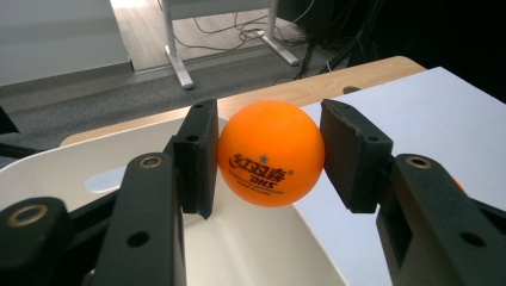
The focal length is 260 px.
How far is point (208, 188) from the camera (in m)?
0.09
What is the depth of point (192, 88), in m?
1.60
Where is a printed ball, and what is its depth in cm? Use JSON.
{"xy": [271, 154], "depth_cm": 9.8}
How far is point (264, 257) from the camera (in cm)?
25.7
